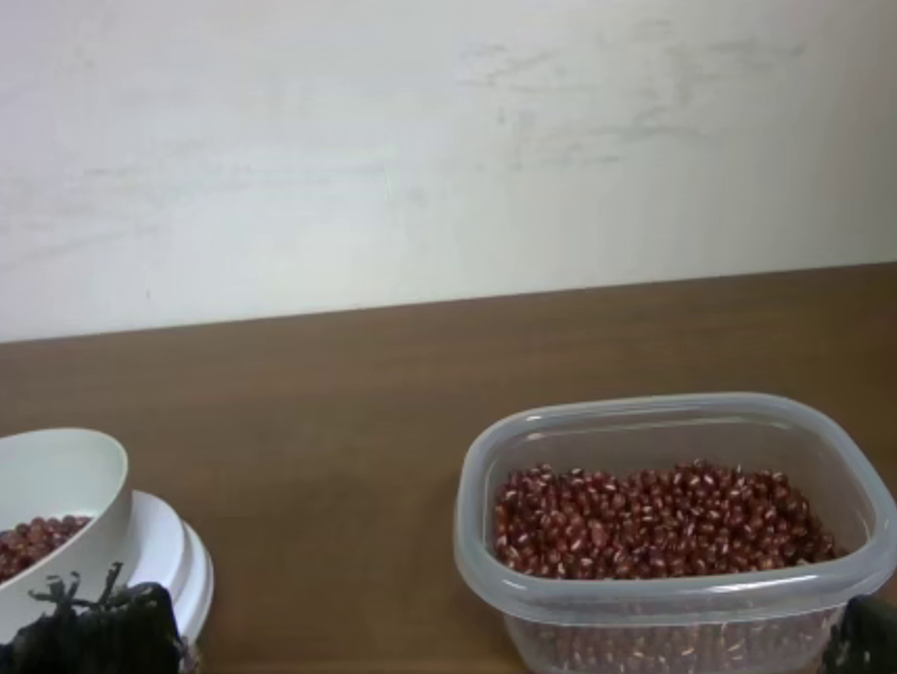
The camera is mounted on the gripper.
Figure out the distance from the fingertips to the bowl at (51,472). Report lengths in cm. Answer: Roughly 31.8 centimetres
Say the move that gets the fingers lined up with the container at (711,628). Report lengths in cm. Answer: 6.8 centimetres right / 10.6 centimetres down
Depth to the container at (711,628), please. Report lengths in cm. Answer: Roughly 23.4 centimetres
